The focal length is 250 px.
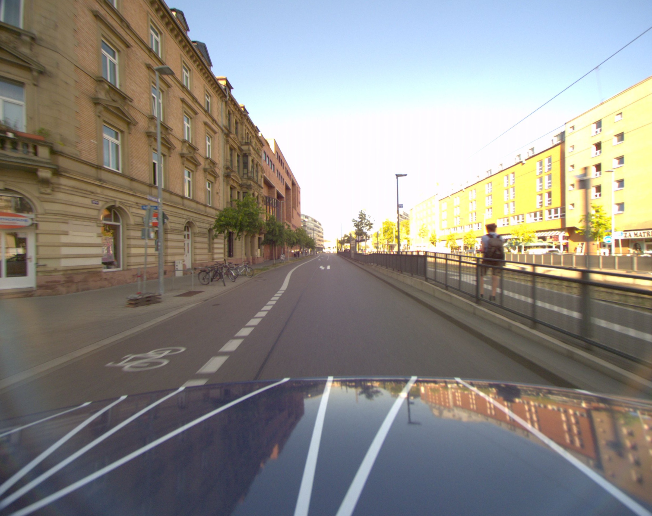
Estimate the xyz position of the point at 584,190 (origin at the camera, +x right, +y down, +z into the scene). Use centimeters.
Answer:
(305, -79, 284)

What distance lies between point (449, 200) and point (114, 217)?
77.3m

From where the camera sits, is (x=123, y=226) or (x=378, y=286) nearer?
(x=378, y=286)

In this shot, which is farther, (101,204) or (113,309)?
(101,204)

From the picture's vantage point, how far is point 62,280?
30.8 feet

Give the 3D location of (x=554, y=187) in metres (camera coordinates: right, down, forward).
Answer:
(35.41, -10.87, 37.25)

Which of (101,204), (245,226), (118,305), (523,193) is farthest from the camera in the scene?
(523,193)

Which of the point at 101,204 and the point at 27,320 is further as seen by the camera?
the point at 101,204

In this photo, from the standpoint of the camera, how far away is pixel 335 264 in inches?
1122

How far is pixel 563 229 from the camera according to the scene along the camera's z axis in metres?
36.5

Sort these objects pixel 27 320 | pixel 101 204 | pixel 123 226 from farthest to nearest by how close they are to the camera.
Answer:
1. pixel 123 226
2. pixel 101 204
3. pixel 27 320

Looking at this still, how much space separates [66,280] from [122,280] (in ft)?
7.94

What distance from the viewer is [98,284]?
1074 cm

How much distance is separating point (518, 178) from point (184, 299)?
185ft

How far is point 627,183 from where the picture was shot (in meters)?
27.3

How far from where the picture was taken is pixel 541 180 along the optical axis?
41846 millimetres

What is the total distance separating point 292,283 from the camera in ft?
43.3

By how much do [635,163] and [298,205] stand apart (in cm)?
6225

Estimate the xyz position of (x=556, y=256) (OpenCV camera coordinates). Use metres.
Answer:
(14.54, -0.11, 15.30)

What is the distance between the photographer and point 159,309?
777cm

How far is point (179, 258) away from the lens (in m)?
16.3

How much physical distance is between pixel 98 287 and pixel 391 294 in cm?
1212

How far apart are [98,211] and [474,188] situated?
224 feet
